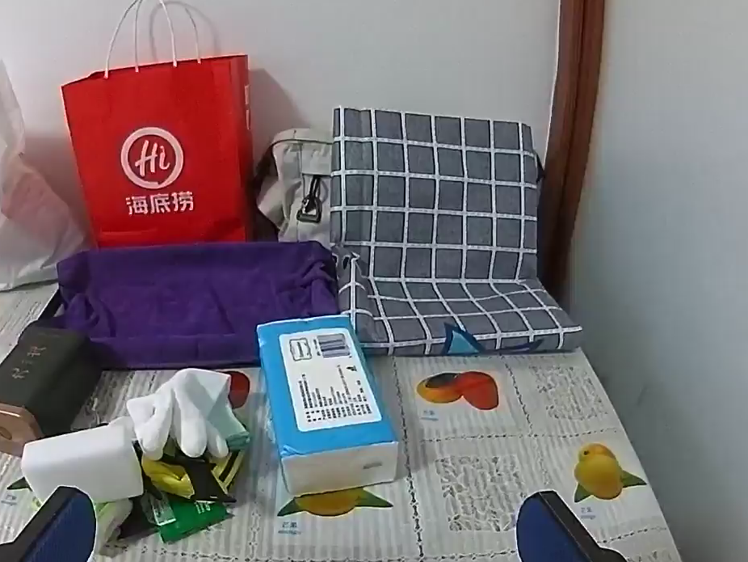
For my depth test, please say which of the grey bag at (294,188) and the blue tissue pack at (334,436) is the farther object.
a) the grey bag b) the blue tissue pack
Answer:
a
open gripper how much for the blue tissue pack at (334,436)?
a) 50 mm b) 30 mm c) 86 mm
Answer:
c
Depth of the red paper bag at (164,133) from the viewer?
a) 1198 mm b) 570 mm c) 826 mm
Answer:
b
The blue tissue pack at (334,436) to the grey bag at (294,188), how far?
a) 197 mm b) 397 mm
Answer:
b
